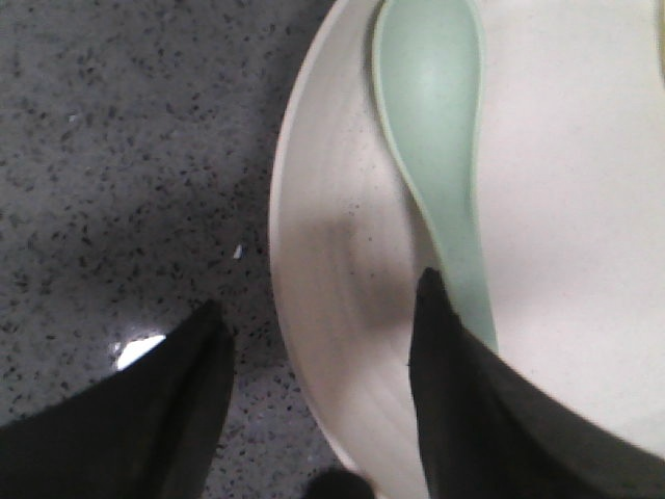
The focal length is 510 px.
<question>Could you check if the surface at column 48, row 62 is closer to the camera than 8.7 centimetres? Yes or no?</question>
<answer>no</answer>
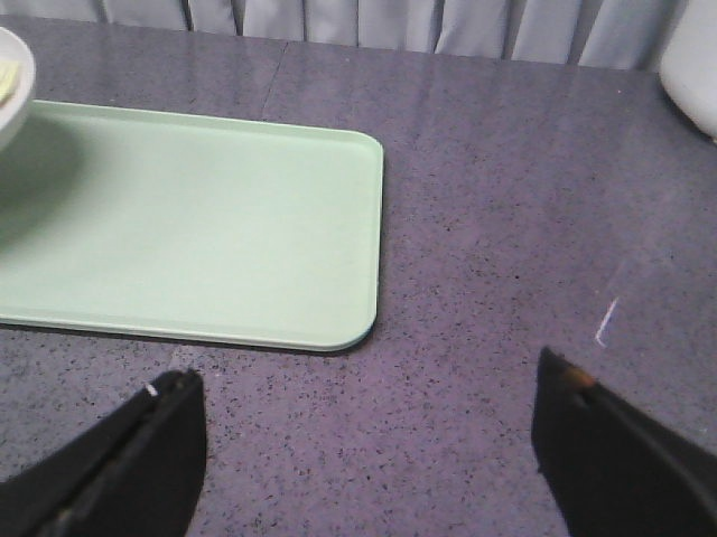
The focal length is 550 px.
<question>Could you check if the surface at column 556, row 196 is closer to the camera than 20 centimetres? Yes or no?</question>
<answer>no</answer>
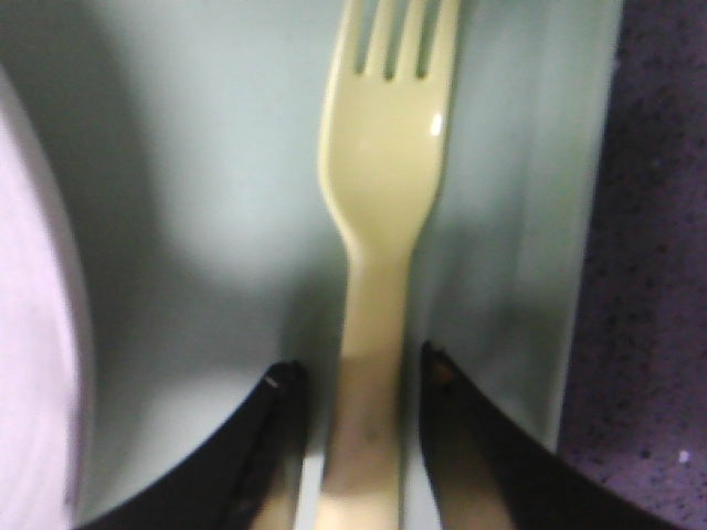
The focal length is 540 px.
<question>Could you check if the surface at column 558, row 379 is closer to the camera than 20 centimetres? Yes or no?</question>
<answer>yes</answer>
